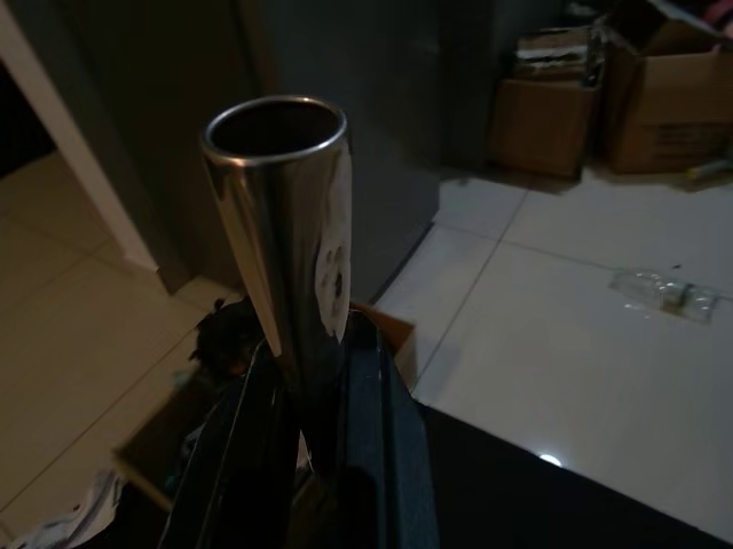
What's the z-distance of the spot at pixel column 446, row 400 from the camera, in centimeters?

It's about 87.4 centimeters away.

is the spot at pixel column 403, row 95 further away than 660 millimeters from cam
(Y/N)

Y

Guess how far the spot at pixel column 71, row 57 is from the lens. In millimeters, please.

Somewhere near 867 millimeters.

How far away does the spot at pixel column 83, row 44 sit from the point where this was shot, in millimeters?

848 millimeters, roughly.

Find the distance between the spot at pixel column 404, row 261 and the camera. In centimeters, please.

Looks like 117.6 centimeters.

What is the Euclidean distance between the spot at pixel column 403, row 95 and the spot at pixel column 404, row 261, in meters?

Just about 0.417 meters.

